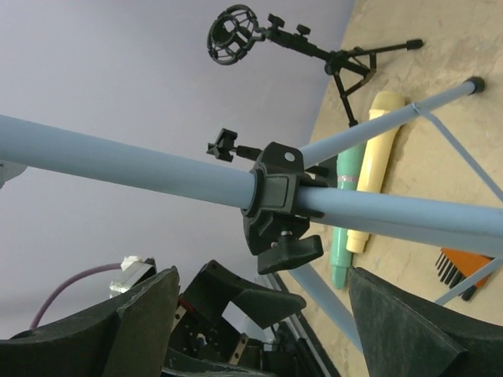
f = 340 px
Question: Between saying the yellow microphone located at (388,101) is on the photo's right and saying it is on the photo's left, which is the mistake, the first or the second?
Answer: The second.

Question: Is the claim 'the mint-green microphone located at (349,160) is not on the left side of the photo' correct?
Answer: Yes.

